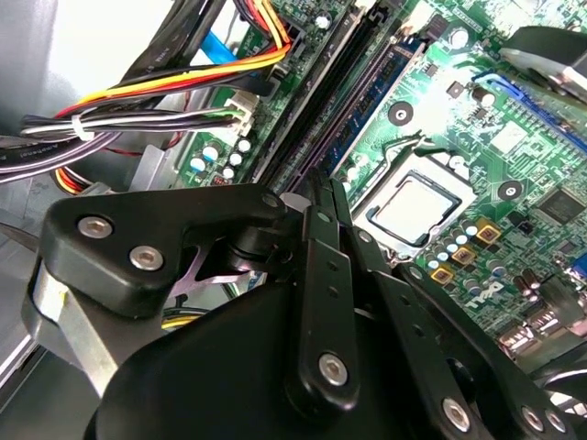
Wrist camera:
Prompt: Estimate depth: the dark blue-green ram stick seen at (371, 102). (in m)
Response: 0.169 m

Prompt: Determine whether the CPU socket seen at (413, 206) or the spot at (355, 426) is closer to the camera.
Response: The spot at (355, 426)

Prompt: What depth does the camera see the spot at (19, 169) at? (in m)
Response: 0.131 m

